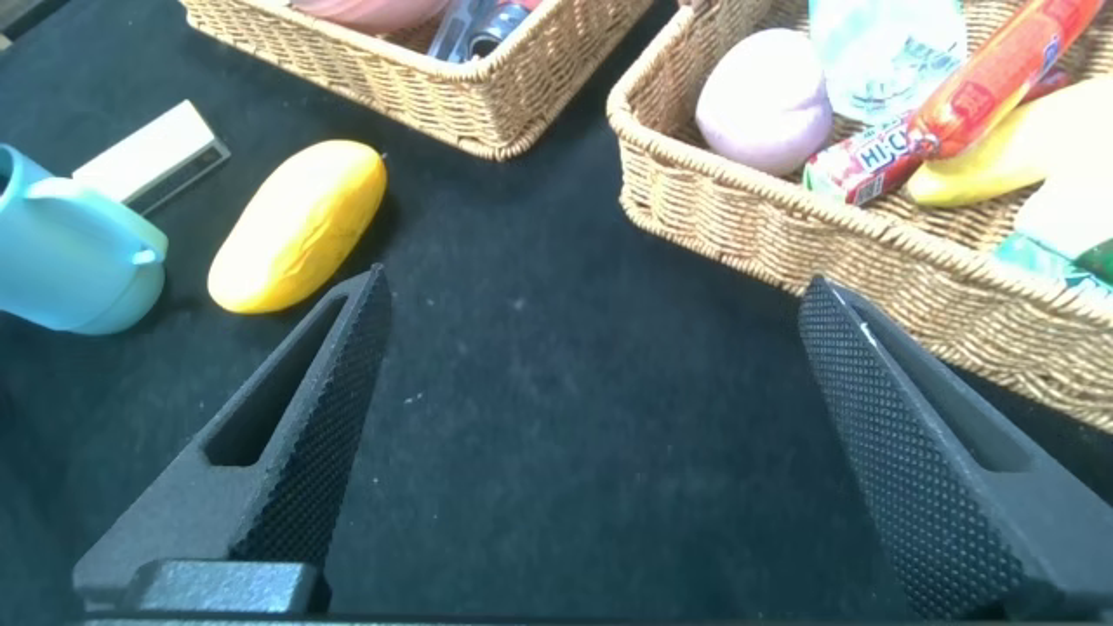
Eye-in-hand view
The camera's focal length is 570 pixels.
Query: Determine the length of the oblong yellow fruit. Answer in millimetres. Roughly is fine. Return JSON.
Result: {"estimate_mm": 116}
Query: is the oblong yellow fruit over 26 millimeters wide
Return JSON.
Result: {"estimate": true}
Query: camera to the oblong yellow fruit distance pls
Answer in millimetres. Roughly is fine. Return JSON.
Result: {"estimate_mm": 302}
